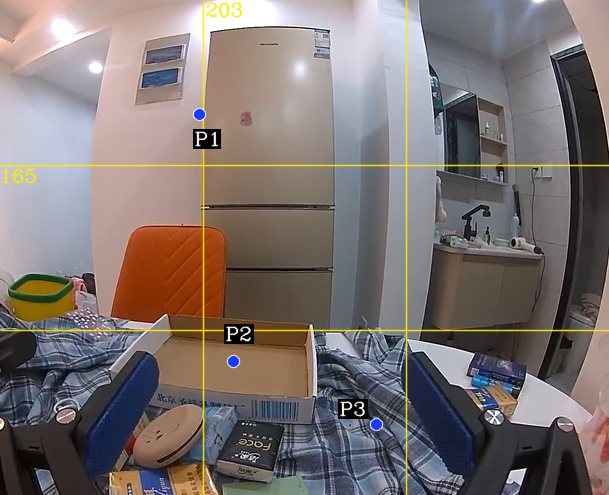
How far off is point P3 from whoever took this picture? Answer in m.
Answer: 0.260
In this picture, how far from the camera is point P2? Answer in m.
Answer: 0.386
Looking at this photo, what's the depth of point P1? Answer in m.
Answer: 1.504
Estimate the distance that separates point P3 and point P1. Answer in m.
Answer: 1.709
